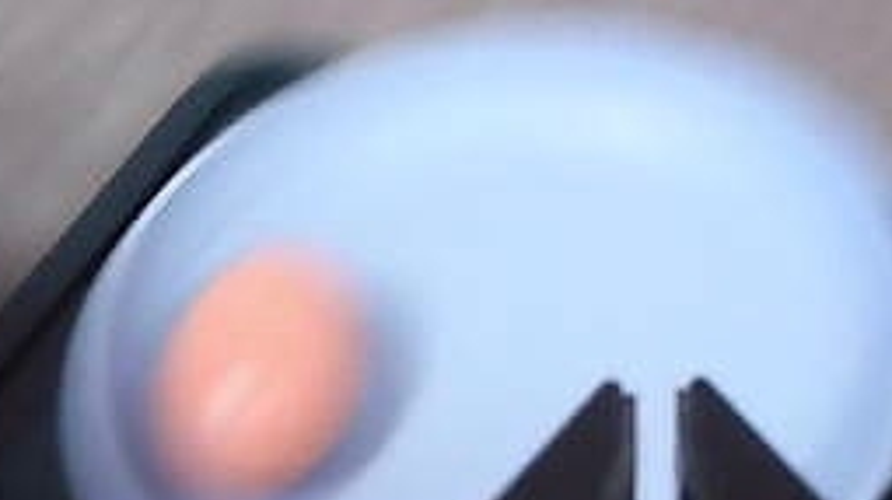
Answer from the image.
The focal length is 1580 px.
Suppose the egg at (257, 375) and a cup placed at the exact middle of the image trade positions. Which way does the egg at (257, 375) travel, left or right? Right.
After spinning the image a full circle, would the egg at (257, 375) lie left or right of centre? Left.
